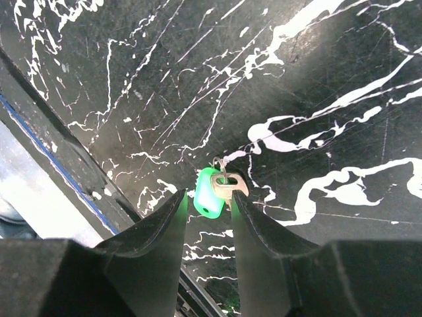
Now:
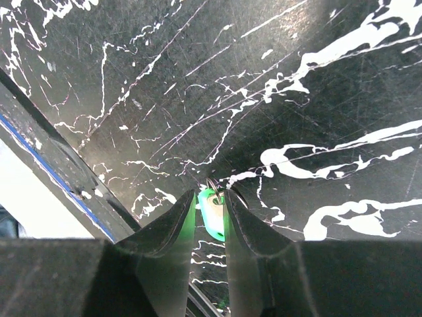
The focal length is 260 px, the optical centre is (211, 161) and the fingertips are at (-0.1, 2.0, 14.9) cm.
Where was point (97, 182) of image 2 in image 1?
[106, 181]
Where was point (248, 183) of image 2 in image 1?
[239, 163]
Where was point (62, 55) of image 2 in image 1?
[74, 55]
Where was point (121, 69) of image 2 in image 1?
[123, 63]
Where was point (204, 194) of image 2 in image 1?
[207, 173]
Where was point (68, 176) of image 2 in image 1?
[80, 177]
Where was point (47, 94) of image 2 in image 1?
[62, 95]
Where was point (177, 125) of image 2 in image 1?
[173, 111]
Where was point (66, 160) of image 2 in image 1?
[79, 161]
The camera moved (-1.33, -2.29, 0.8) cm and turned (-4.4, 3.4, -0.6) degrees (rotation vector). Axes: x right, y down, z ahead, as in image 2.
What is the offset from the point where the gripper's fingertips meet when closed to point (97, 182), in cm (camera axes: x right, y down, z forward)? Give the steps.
In image 1: (106, 181)
Lens distortion: small
Corrected for the turn = (106, 181) rotated by (4.4, -3.4, 0.6) degrees = (88, 160)
Parallax in y = 160 - 182 = -22 px
Pixels from centre = 160 - 161 = -1 px
Depth = (focal length * move down - pixels from centre * move ahead) / parallax = (260 * (-2.29) - (-1) * 0.8) / (-22) = (-595.4 - (-0.8)) / (-22) = -594.6 / (-22) = 27.0 cm
Right of the camera = (x - centre x) * depth / focal length = (97 - 211) * 27.0 / 260 = -11.8 cm
Down from the camera = (y - centre y) * depth / focal length = (182 - 161) * 27.0 / 260 = 2.2 cm
From the fingertips = (right, down, depth) - fingertips = (-11.8, 2.2, 27.0) - (-0.1, 2.0, 14.9) = (-11.7, 0.2, 12.1) cm
Between the fingers? no
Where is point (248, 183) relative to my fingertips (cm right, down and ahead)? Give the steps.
In image 1: (239, 163)
Lens distortion: small
Corrected for the turn = (239, 163) rotated by (4.4, -3.4, 0.6) degrees = (224, 143)
Parallax in y = 143 - 183 = -40 px
Pixels from centre = 143 - 161 = -18 px
Depth = (focal length * move down - pixels from centre * move ahead) / parallax = (260 * (-2.29) - (-18) * 0.8) / (-40) = (-595.4 - (-14.4)) / (-40) = -581 / (-40) = 14.5 cm
Right of the camera = (x - centre x) * depth / focal length = (248 - 211) * 14.5 / 260 = 2.1 cm
Down from the camera = (y - centre y) * depth / focal length = (183 - 161) * 14.5 / 260 = 1.2 cm
From the fingertips = (right, down, depth) - fingertips = (2.1, 1.2, 14.5) - (-0.1, 2.0, 14.9) = (2.2, -0.8, -0.4) cm
Between the fingers? maybe
